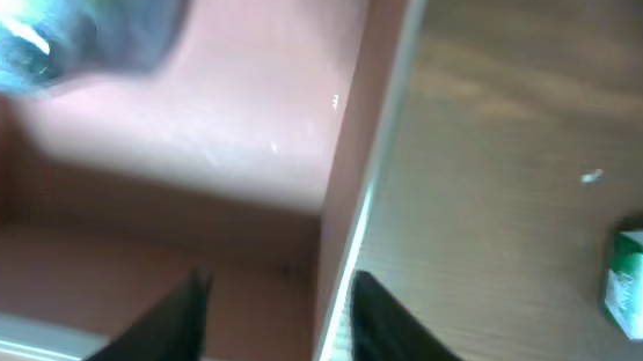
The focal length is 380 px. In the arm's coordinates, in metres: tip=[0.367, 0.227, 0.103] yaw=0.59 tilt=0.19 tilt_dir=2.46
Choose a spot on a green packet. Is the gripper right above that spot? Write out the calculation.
Green packet: at (626, 299)
Going straight down, the gripper lands at: (290, 170)
Offset right in the picture ≈ 0.181 m
Offset up in the picture ≈ -0.061 m
Picture right, in the arm's axes = (cos(yaw), sin(yaw)) = (cos(0.59), sin(0.59)) = (0.831, 0.556)
Picture up, in the arm's axes = (-sin(yaw), cos(yaw)) = (-0.556, 0.831)
Move = offset right * picture right + offset up * picture up = 0.181 * (0.831, 0.556) + (-0.061) * (-0.556, 0.831) = (0.184, 0.050) m
Goal = tip + move = (0.367, 0.227) + (0.184, 0.050) = (0.551, 0.277) m
Distance to move = sqrt(0.184^2 + 0.050^2) = 0.191 m
Lined up (within 0.02 m)? 0.191 >= 0.02, so no
